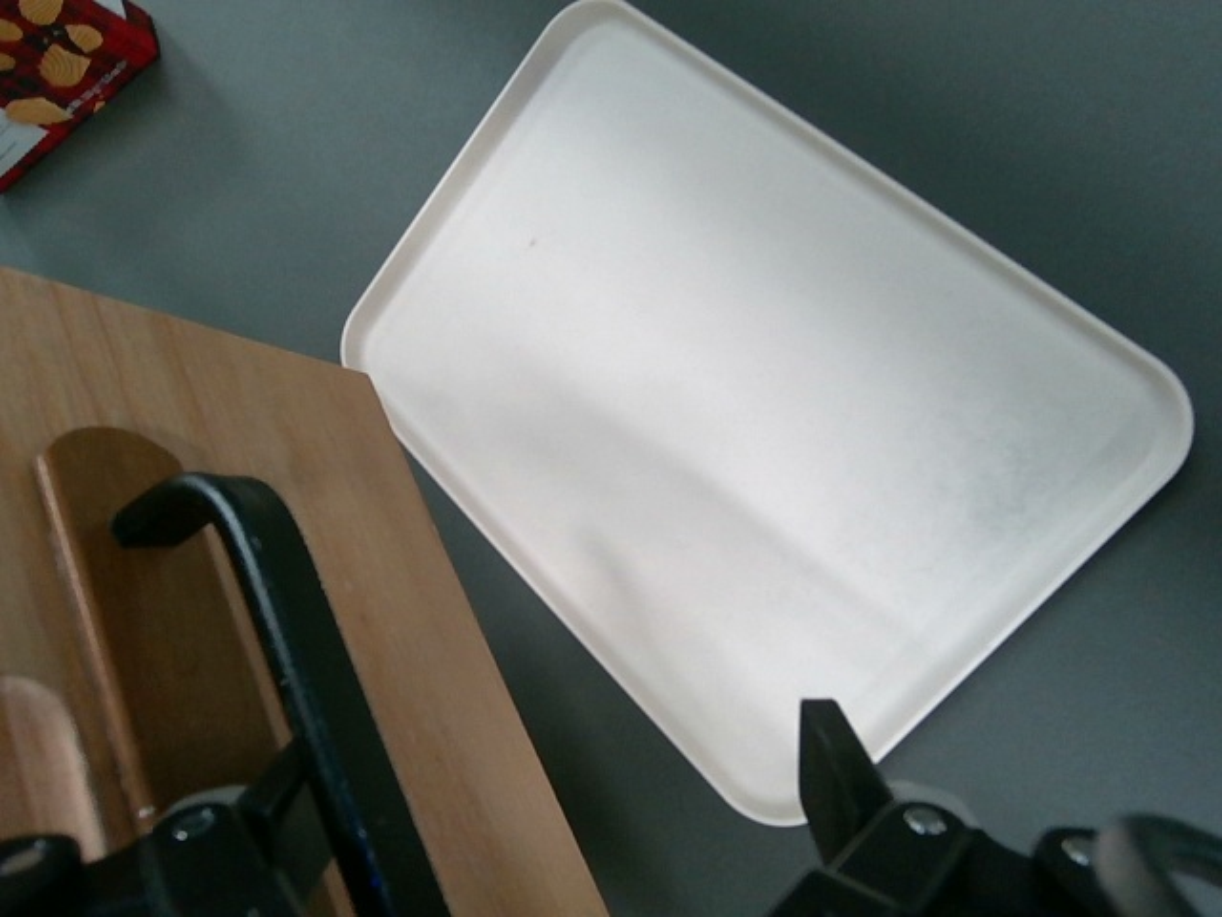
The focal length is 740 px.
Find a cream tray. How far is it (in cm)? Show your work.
Position in the image: (764, 423)
Endpoints: (489, 112), (1002, 641)
Span in pixels = √((1002 − 489)² + (641 − 112)²) = 737 px
True span ≈ 38.5 cm
Distance = focal length × true span ÷ span in pixels = 740 × 38.5 ÷ 737 = 38.7 cm
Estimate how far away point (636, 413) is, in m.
0.388
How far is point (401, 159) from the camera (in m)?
0.456
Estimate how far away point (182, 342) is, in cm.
19.7
